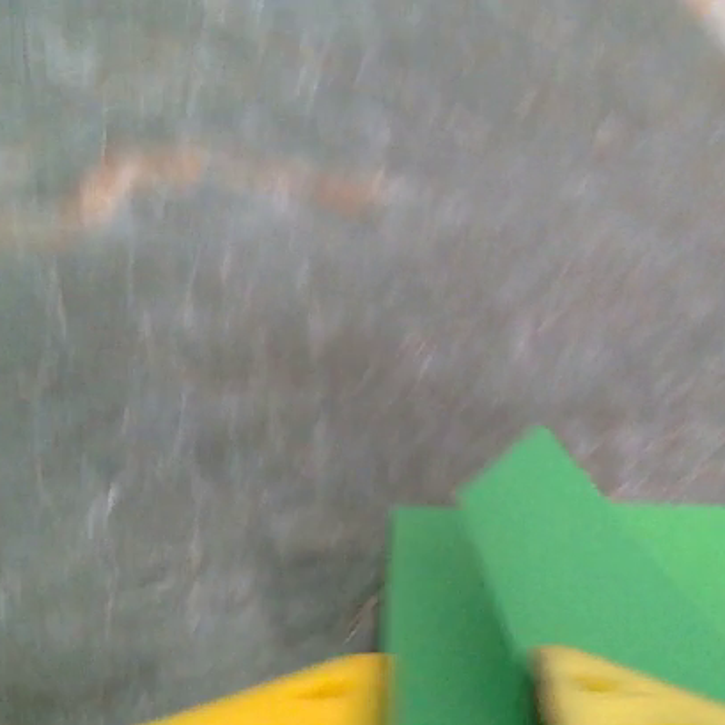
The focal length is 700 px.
To center the green paper at pixel [520, 514] on the tool axis, the gripper moves 0.011 meters to the right and 0.005 meters up.
The gripper's remaining advance to be level with the green paper at pixel [520, 514] is 0.034 meters.
